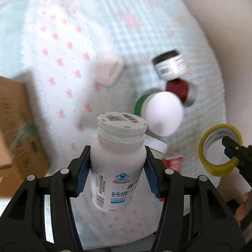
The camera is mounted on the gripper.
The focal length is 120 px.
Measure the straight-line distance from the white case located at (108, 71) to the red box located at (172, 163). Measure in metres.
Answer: 0.180
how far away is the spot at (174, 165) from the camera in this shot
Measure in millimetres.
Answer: 188
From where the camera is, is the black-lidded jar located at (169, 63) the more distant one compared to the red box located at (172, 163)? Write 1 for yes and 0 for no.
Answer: 0
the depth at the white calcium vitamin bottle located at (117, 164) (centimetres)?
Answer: 8.5
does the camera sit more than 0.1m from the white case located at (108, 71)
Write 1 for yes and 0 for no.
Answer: 1
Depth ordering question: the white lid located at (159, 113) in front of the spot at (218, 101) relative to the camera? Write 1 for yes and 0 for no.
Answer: 1
